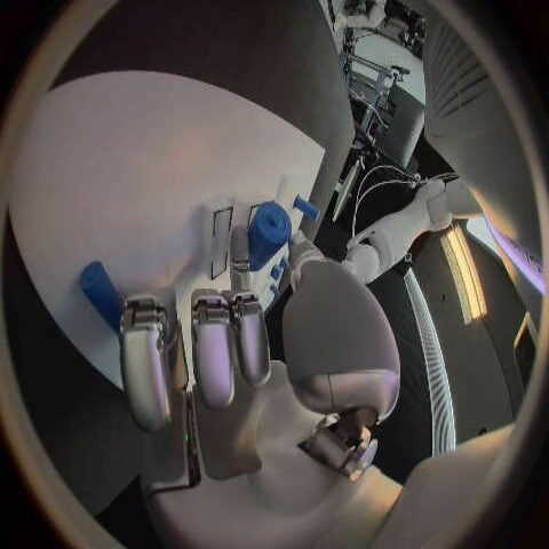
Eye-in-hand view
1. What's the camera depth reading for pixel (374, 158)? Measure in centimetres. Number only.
61.3
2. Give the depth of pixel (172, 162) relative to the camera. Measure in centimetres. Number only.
6.8
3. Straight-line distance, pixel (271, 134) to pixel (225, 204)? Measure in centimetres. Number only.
7.2
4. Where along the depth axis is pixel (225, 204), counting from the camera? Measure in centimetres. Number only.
12.2
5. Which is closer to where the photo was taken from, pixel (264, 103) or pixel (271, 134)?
pixel (264, 103)
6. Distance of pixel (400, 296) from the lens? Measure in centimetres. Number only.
190.9
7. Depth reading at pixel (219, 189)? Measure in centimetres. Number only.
10.8
